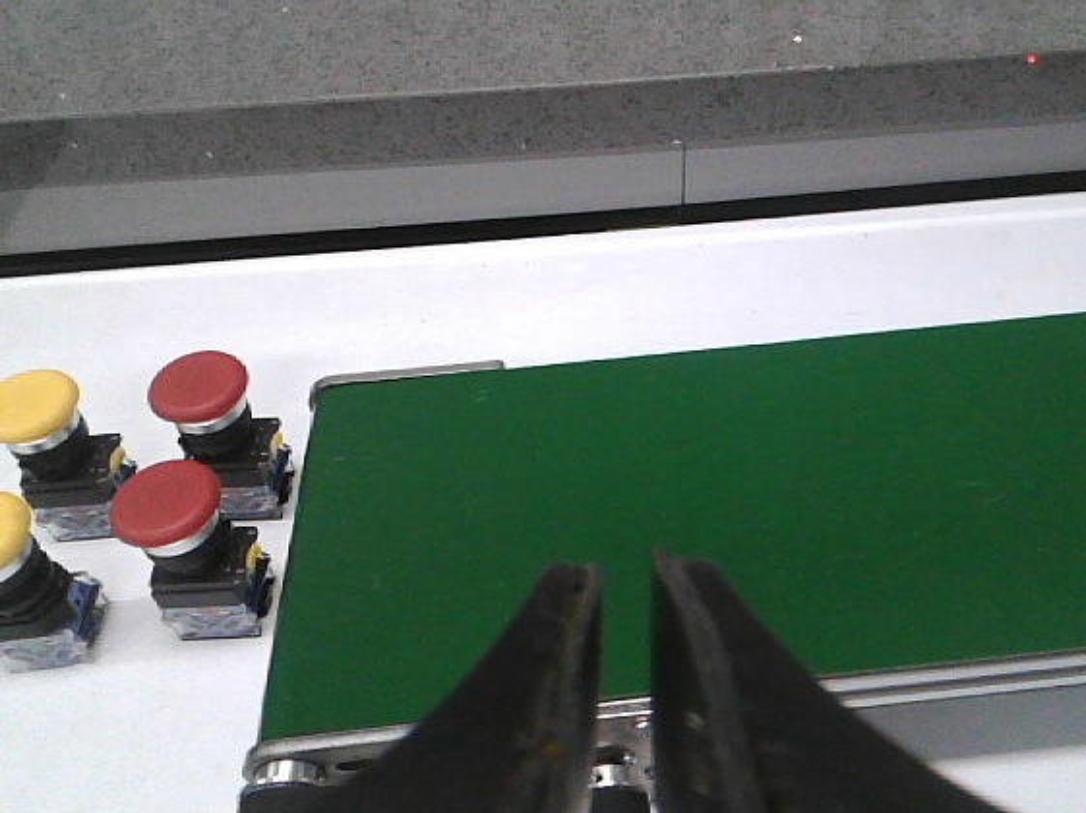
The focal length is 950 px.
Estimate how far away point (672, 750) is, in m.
0.103
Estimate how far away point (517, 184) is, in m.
0.544
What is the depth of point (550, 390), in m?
0.381
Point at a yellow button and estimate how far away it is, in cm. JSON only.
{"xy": [35, 397], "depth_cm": 37.7}
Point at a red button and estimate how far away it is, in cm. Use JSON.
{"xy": [200, 388], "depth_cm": 37.8}
